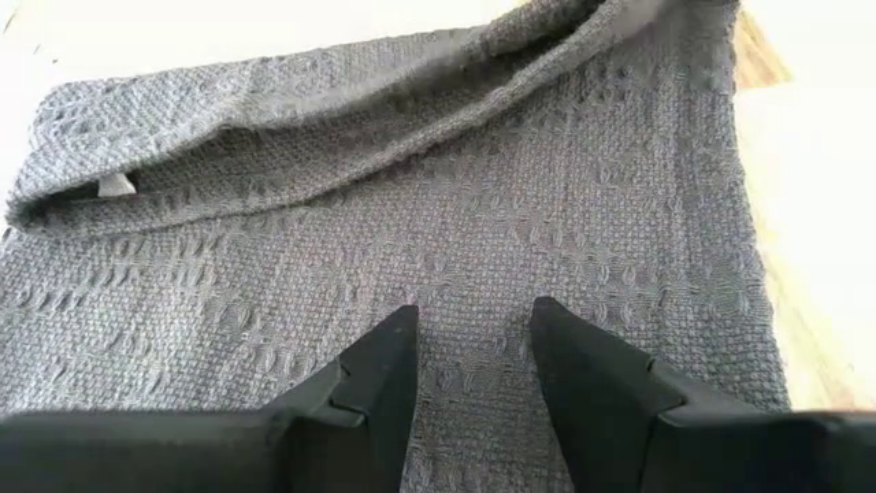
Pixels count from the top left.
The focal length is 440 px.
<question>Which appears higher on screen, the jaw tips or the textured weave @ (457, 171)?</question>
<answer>The textured weave @ (457, 171) is higher in the picture.</answer>
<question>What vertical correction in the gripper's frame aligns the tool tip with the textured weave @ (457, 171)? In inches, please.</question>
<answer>Shift 1.3in up.</answer>
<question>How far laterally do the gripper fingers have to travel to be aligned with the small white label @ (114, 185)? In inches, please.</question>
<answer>About 4.5in to the left, I think.</answer>
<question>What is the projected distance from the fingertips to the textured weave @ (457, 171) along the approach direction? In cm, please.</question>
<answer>Something like 3.5cm.</answer>
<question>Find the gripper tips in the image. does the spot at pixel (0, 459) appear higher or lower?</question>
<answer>The spot at pixel (0, 459) is lower in the image.</answer>
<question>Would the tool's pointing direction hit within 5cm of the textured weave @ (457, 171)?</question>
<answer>yes</answer>
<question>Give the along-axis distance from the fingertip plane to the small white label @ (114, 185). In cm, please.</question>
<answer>4.2cm in the pointing direction.</answer>
